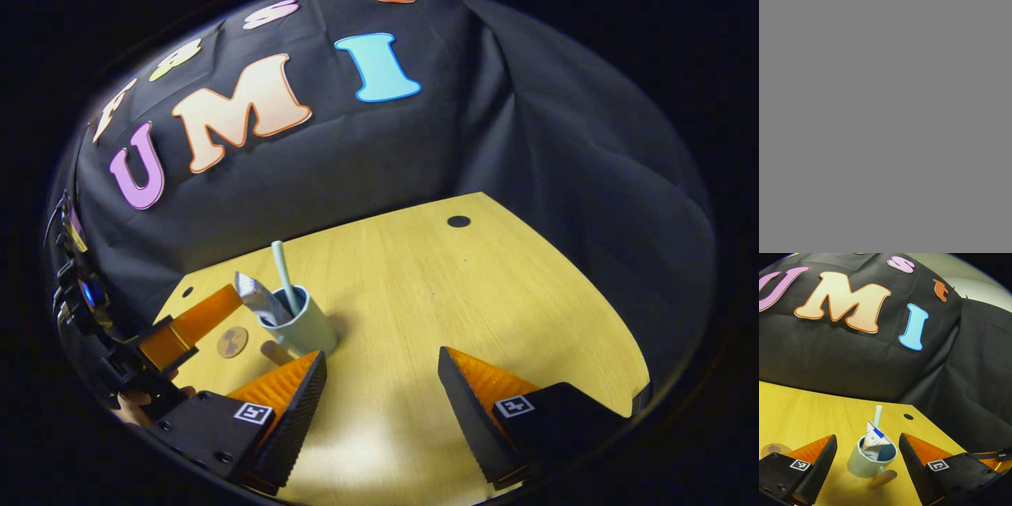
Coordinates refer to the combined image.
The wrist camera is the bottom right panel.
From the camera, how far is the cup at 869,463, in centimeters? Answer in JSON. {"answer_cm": 14.6}
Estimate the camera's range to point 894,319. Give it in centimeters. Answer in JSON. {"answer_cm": 49.1}
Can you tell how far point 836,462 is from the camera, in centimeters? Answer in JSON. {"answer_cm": 19.1}
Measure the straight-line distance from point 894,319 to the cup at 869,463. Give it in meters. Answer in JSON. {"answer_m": 0.577}
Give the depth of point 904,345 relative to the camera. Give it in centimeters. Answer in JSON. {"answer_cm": 57.2}
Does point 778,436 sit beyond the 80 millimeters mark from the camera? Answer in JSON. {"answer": true}
